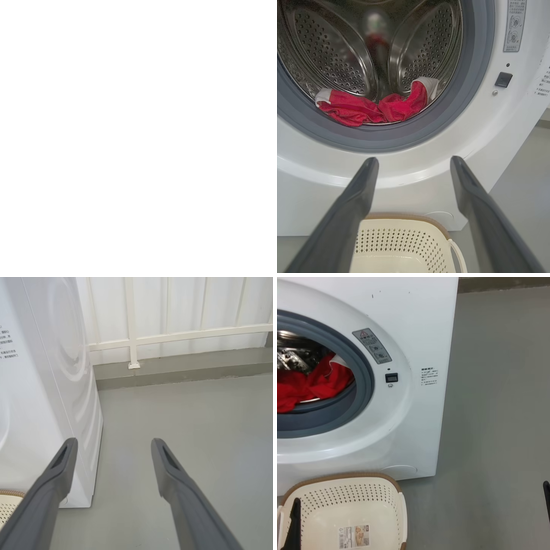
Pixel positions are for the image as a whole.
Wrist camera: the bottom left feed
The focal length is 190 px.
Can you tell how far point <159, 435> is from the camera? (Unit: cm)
I'd say 81.9 cm.
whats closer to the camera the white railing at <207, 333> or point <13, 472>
Should be point <13, 472>.
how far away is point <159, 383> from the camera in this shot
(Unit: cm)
The depth is 121.8 cm.
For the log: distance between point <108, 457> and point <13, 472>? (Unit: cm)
I get 36.8 cm.
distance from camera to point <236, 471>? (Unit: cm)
64.0 cm, roughly.
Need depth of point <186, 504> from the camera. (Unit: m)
I'd say 0.071 m.
